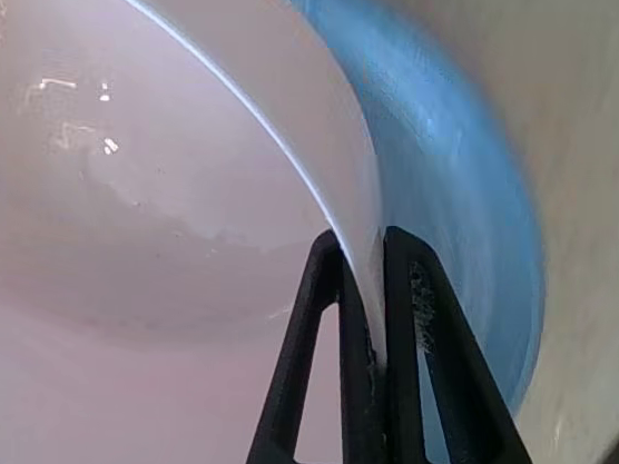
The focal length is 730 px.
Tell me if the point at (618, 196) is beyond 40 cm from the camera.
Nope
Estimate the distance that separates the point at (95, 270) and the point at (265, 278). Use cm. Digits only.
5.0
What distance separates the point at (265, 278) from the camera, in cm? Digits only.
19.7
